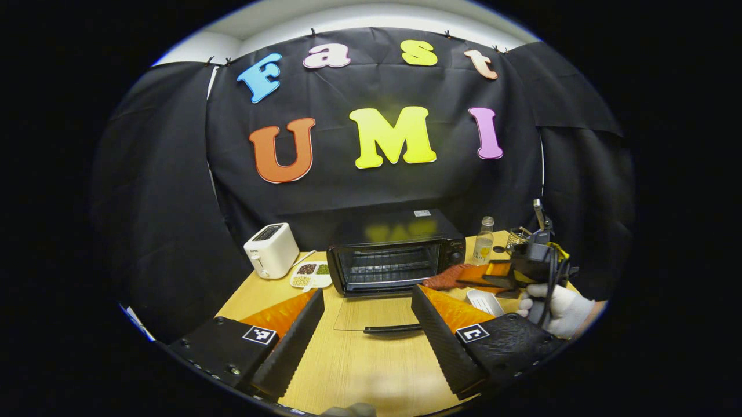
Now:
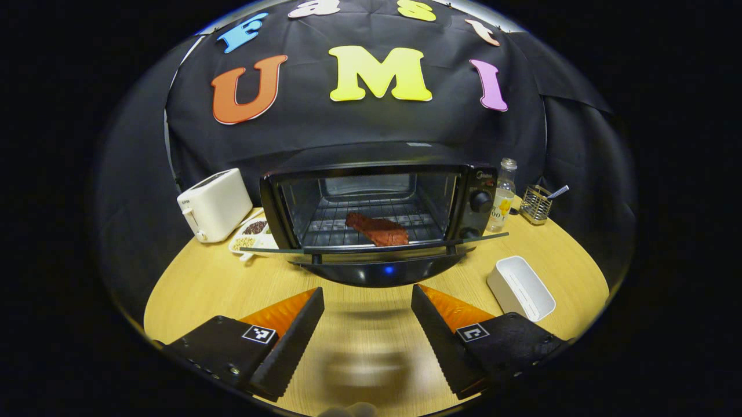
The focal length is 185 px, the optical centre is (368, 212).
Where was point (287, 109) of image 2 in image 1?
[321, 172]
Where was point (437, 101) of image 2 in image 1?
[440, 160]
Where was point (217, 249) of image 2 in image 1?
[277, 283]
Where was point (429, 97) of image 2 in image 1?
[433, 158]
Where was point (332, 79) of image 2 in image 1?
[355, 146]
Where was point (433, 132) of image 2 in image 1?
[438, 190]
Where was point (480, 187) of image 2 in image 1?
[454, 249]
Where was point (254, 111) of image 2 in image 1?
[295, 174]
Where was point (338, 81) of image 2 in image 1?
[360, 149]
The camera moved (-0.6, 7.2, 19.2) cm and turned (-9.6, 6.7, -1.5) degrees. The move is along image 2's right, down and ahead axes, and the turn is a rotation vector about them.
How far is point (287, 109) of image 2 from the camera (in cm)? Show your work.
Match in image 1: (321, 172)
Lens distortion: too large to triangulate
Depth ≈ 44.5 cm
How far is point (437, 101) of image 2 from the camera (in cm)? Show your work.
Match in image 1: (440, 160)
Lens distortion: too large to triangulate
Depth ≈ 48.2 cm
